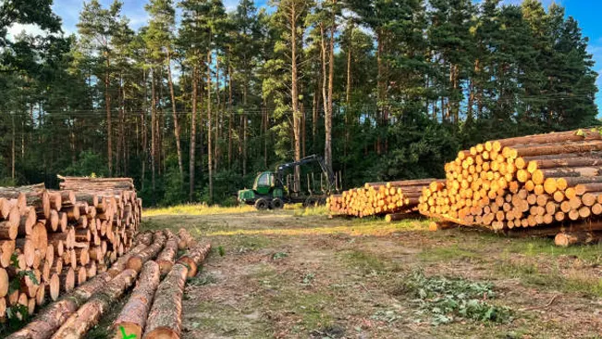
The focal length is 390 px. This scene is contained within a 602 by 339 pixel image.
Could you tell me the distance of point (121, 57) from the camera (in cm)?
3434

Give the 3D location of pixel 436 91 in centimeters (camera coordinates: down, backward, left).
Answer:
(-574, -2833, -992)

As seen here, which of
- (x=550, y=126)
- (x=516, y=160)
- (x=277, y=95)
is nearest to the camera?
(x=516, y=160)

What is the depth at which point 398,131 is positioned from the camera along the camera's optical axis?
90.8 ft

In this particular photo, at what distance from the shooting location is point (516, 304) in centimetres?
431

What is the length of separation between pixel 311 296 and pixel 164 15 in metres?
30.7

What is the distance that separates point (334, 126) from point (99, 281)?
2867 cm

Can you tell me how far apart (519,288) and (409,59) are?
2461 cm

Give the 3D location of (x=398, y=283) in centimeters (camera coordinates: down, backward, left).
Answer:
(157, -529, -133)

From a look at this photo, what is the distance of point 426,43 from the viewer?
2939 cm

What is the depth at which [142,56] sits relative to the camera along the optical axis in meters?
34.0

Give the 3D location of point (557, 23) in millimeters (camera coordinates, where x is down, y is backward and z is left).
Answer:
(-15740, -41656, -27682)

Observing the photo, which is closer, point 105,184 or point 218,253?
point 218,253

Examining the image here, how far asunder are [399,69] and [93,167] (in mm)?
25858

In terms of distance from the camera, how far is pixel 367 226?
1155 centimetres

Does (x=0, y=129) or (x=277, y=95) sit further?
(x=0, y=129)

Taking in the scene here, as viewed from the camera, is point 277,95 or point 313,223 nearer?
point 313,223

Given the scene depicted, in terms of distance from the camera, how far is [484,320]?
152 inches

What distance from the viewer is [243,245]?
346 inches

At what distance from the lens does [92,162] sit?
104 ft

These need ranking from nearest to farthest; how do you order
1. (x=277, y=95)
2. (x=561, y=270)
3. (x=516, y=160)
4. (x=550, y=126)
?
1. (x=561, y=270)
2. (x=516, y=160)
3. (x=277, y=95)
4. (x=550, y=126)

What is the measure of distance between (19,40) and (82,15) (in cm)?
1174

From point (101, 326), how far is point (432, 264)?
4.89 m
